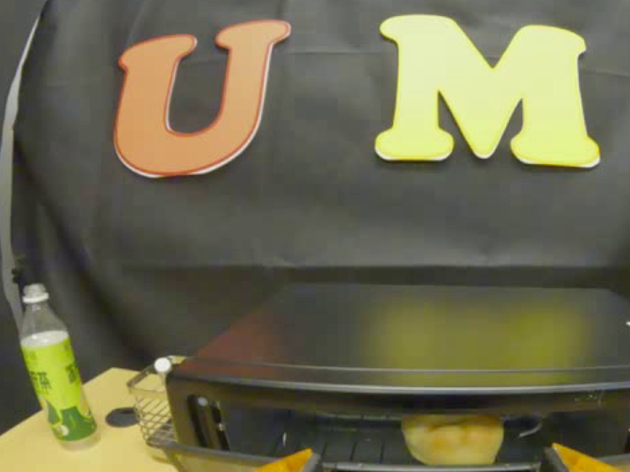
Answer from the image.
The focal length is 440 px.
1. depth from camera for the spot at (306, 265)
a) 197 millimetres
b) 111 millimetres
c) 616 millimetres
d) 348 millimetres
c
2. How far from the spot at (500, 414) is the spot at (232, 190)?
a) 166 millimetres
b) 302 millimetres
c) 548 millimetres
c
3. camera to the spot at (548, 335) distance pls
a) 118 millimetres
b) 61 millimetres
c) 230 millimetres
c
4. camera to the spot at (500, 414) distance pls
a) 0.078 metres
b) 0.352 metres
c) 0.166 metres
c
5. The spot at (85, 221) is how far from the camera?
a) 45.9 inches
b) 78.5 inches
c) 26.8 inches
c
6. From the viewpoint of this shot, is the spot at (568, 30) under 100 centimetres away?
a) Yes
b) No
a
